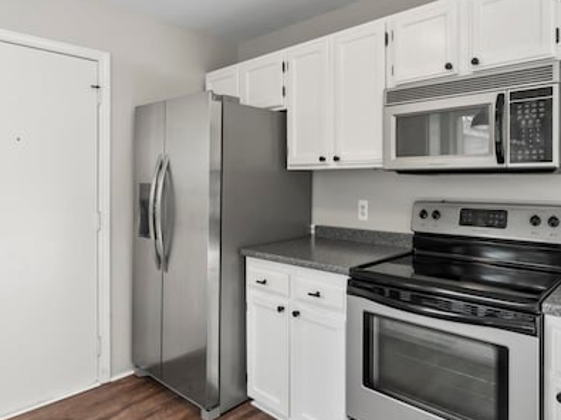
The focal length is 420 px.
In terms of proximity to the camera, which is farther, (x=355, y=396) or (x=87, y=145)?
(x=87, y=145)

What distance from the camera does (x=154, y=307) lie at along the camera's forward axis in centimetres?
293

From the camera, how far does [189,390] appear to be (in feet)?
8.80

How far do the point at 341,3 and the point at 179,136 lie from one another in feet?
4.58

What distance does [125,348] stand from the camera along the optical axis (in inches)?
125

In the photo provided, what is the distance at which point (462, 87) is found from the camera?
71.1 inches

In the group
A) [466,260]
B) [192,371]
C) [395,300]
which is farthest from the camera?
[192,371]

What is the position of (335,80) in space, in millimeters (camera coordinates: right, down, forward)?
(329, -759, 2375)

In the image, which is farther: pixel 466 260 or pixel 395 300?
pixel 466 260

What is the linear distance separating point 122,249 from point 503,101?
8.55ft

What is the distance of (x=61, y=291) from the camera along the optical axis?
9.49 ft

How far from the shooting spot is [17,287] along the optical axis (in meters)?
2.73

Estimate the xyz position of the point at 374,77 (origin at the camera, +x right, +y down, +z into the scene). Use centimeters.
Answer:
(51, -72, 219)

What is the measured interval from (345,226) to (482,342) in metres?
1.41

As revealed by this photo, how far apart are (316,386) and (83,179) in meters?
1.96

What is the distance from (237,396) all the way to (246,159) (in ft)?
4.67

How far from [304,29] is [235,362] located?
2.34 m

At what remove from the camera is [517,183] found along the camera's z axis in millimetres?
1985

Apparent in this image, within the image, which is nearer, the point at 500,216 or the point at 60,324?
the point at 500,216

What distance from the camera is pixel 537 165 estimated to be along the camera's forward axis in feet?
5.22

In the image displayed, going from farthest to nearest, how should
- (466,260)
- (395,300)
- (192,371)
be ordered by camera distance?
(192,371), (466,260), (395,300)

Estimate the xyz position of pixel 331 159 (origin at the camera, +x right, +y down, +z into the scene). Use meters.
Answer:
(0.31, -0.30, 2.45)

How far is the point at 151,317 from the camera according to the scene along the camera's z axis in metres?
2.97
